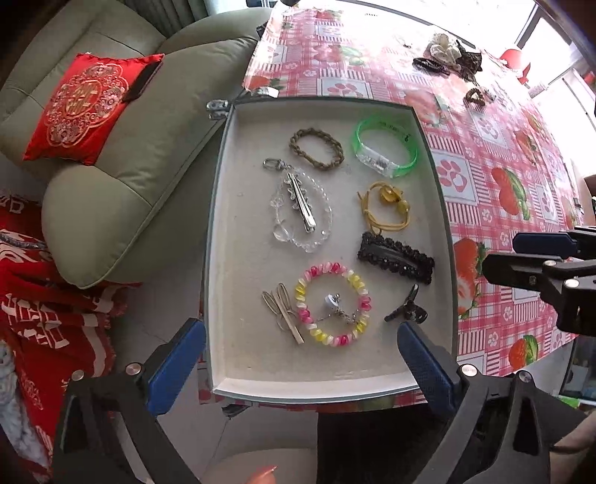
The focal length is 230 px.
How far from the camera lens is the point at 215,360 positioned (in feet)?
0.550

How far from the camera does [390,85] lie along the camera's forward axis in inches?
10.09

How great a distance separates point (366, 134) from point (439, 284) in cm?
18.0

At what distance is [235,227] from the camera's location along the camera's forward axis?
8.28 inches

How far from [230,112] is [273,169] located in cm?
8.4

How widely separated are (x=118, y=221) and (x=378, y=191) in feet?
1.471

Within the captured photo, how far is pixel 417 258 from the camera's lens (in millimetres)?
198

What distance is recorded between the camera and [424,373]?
0.252 feet

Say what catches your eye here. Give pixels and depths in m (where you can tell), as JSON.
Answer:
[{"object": "black beaded snap clip", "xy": [395, 257], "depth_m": 0.196}, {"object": "silver toothed hair clip", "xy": [300, 197], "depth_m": 0.208}, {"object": "sofa", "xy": [123, 175], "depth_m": 0.354}, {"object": "braided brown bracelet", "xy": [317, 149]}, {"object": "pink-and-yellow bead bracelet", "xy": [365, 304]}, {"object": "red embroidered cushion", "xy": [86, 106]}]

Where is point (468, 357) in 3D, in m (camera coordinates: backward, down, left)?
(-0.184, 0.114, -0.185)

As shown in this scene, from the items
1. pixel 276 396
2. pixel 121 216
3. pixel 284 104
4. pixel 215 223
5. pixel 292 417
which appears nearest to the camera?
pixel 276 396

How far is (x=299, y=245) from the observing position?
0.204 m

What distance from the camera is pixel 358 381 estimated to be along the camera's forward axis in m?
0.177

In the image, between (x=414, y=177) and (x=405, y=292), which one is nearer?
(x=405, y=292)

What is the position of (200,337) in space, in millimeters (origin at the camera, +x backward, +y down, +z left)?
(-101, 41, 49)

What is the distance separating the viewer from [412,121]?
211mm

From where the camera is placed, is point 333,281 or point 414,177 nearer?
point 333,281

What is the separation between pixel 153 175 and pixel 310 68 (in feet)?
1.162
